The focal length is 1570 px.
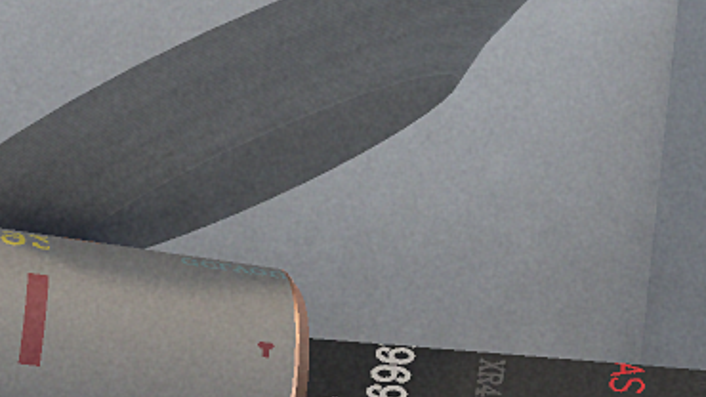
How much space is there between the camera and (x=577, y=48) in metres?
0.656

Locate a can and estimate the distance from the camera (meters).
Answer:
(58,361), 0.381 meters

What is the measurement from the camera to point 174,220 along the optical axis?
499 mm

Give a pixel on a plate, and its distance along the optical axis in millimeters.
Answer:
(254, 100), 411 millimeters

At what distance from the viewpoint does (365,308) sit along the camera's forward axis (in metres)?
0.694

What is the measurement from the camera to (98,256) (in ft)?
1.319

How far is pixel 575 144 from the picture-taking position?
26.58 inches

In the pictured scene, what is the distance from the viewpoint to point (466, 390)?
48.0cm

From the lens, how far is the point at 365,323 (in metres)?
0.698
